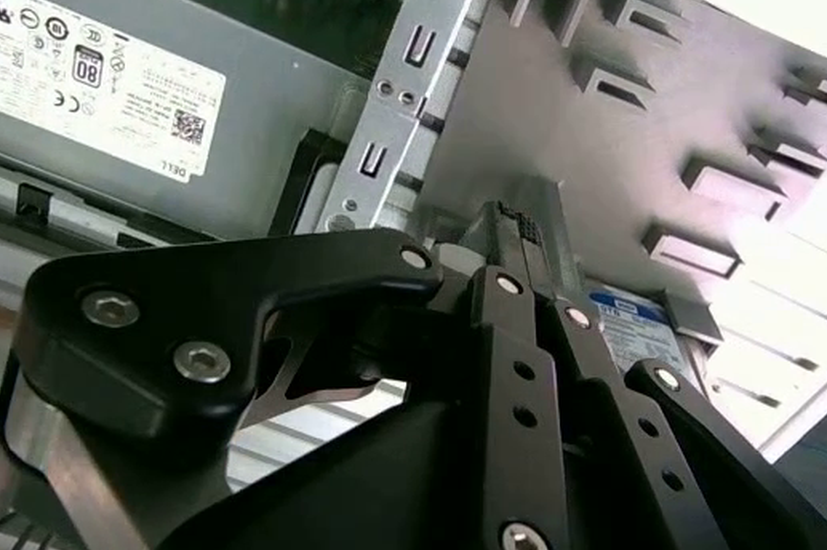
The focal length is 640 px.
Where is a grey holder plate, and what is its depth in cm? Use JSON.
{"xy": [611, 85], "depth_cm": 33.3}
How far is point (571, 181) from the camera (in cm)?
37.5
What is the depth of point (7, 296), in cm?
44.2
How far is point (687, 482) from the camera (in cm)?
8.7
